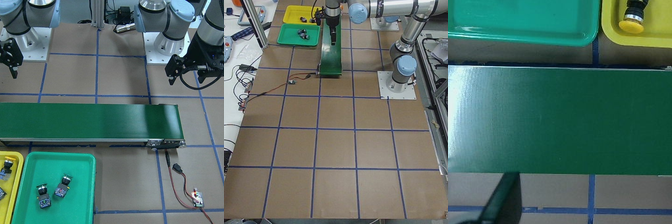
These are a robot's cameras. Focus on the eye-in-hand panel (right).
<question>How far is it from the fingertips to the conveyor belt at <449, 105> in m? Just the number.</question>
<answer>0.341</answer>
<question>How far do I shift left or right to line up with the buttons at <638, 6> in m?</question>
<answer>0.060 to the right</answer>
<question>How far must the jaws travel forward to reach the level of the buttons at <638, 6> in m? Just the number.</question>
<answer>0.309</answer>
